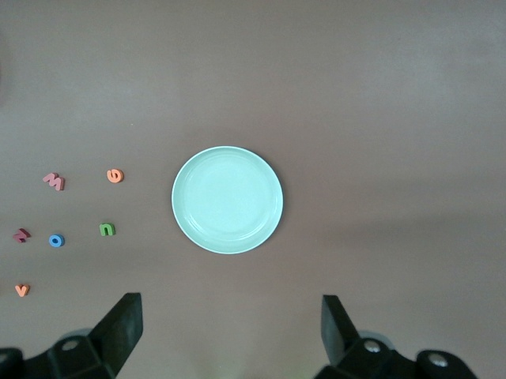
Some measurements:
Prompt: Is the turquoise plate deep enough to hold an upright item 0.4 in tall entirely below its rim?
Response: yes

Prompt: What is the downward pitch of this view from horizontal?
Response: 78 deg

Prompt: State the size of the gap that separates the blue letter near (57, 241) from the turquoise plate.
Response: 9.3 in

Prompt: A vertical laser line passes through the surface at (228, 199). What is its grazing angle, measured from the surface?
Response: 90 deg

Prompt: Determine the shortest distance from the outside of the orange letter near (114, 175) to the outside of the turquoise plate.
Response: 3.9 in

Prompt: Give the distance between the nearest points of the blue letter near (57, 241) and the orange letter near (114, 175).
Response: 6.0 in

